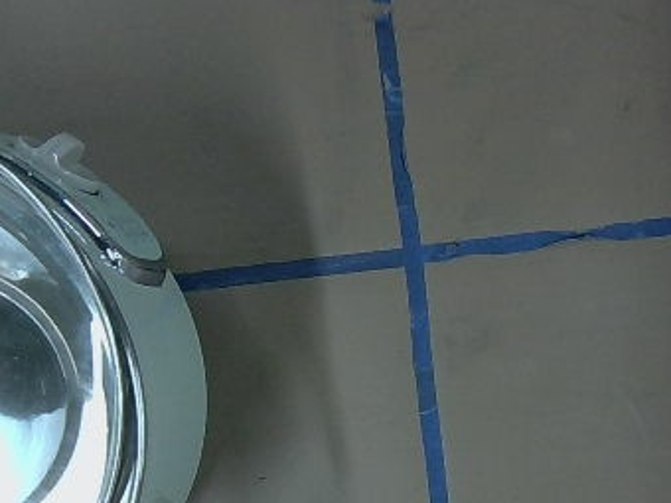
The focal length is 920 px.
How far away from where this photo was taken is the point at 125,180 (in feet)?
1.629

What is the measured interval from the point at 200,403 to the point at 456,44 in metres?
0.229

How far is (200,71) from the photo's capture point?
49.7 centimetres

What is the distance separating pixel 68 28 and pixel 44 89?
0.034 m

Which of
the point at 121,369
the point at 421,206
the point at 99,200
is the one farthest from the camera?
the point at 421,206

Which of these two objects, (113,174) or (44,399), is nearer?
(44,399)

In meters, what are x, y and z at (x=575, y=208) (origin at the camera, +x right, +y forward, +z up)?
(0.128, 0.486, 0.023)

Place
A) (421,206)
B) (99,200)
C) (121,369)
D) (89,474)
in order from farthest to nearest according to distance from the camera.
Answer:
(421,206), (89,474), (99,200), (121,369)

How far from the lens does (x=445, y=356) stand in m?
0.486

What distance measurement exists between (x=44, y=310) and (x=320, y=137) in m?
0.164

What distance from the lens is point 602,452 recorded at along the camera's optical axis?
18.90 inches

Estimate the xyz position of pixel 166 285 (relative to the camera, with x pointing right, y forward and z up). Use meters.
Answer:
(-0.077, 0.429, -0.016)

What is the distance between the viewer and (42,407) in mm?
454

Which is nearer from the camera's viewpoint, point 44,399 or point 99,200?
point 99,200

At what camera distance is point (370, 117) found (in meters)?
0.493

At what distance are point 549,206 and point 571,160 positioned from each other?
0.088 feet

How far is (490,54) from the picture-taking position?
0.491 metres

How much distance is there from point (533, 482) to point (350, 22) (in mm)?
264

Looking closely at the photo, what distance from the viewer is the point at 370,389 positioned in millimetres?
487

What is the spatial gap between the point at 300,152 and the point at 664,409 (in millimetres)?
239

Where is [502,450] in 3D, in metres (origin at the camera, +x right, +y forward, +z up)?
(0.089, 0.482, -0.107)

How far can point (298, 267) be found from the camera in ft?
1.611

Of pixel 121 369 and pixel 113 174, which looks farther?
pixel 113 174
